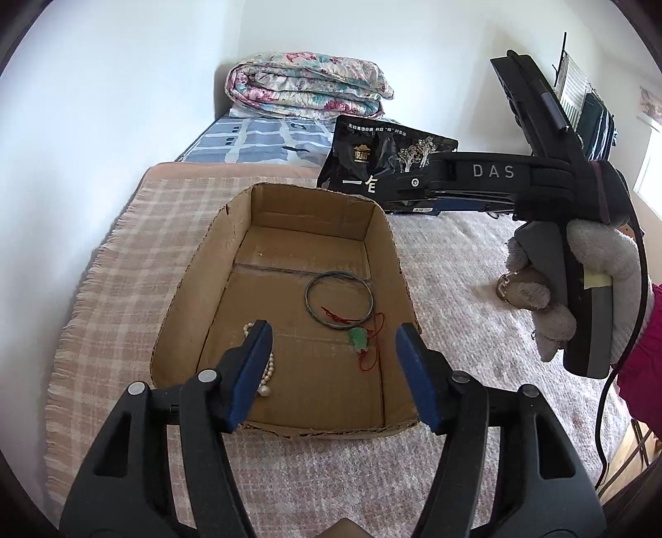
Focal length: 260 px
What's the difference between how far the spot at pixel (161, 148) is and how far the spot at pixel (262, 245) is from the camera in inches? Digits only.
=> 5.8
From the camera, how far is the spot at pixel (390, 403) in inches? Digits only.
=> 6.7
how much farther is the spot at pixel (290, 294) compared to the box at (194, 298)
Measure in inches. Digits only.
=> 2.8
please estimate depth for the spot at pixel (245, 78)
Measure in inches. Digits only.
=> 31.1
The spot at pixel (162, 165) and the spot at pixel (225, 152): which of them is farther from the lens?
=> spot at pixel (225, 152)
How long would a straight line from the box at (194, 298) to the spot at pixel (262, 245) be in inches? Digits only.
=> 5.1
